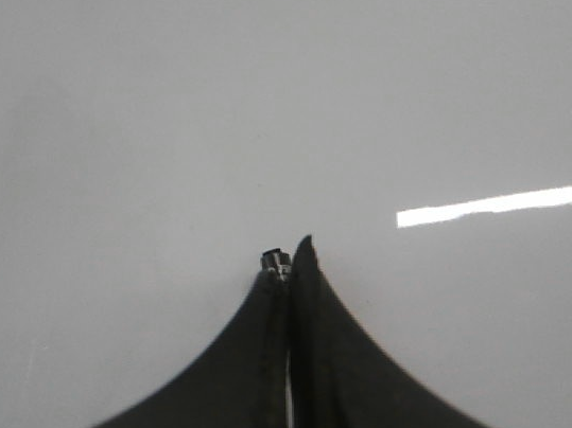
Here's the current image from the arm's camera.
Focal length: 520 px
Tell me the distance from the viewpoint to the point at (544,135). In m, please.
0.342 m.
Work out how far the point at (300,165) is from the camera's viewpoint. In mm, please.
366 mm.
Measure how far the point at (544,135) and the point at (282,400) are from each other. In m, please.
0.329 m.
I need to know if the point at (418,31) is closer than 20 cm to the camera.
No.
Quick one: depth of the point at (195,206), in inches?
14.7 in.
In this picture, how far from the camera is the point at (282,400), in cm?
7.2 cm.
